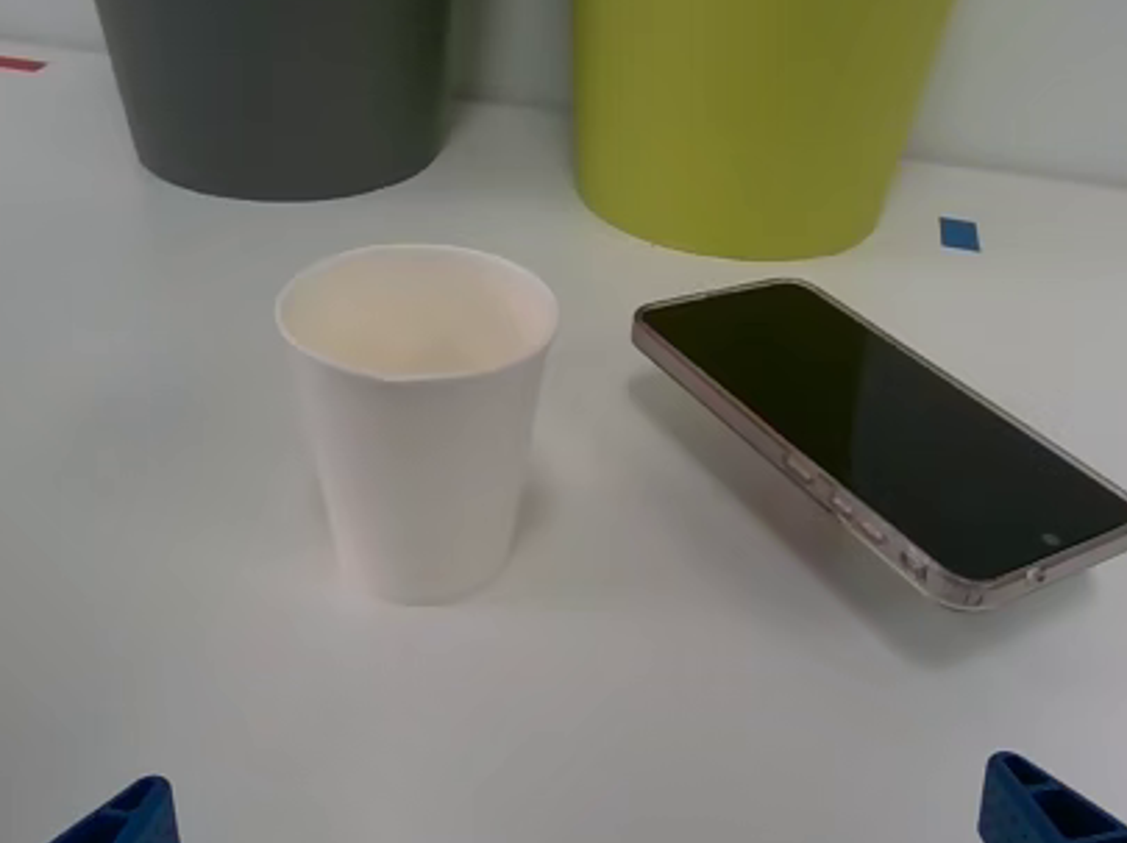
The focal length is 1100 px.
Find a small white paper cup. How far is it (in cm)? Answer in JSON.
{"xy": [418, 402], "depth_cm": 25.7}
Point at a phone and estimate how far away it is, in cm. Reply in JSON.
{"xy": [953, 493], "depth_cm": 31.0}
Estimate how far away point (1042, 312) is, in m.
0.49
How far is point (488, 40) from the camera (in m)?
0.64
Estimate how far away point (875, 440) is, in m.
0.33
